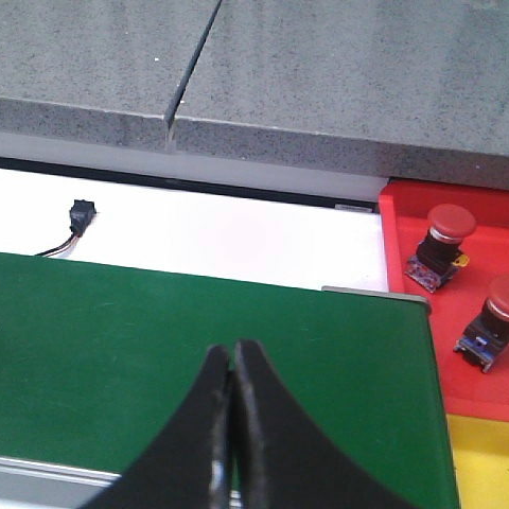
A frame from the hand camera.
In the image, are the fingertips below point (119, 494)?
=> No.
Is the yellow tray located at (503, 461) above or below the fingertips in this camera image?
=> Below.
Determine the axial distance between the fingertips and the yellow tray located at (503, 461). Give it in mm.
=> 194 millimetres.
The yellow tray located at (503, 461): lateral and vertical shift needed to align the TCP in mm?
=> 187 millimetres right and 201 millimetres down.
